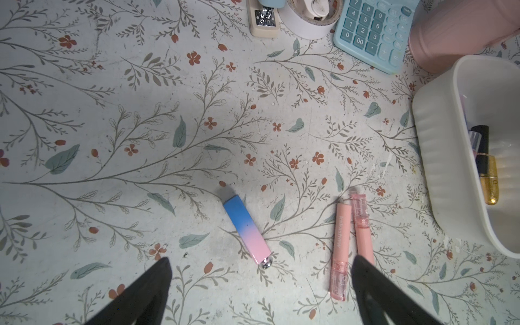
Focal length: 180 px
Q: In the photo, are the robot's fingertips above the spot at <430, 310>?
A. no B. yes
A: B. yes
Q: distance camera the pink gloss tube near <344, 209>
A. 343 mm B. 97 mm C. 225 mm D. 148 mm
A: C. 225 mm
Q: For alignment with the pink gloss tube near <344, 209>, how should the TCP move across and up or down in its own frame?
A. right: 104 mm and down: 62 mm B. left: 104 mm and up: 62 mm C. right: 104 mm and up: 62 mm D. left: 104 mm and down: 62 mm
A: A. right: 104 mm and down: 62 mm
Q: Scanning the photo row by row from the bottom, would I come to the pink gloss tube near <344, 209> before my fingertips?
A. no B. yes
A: A. no
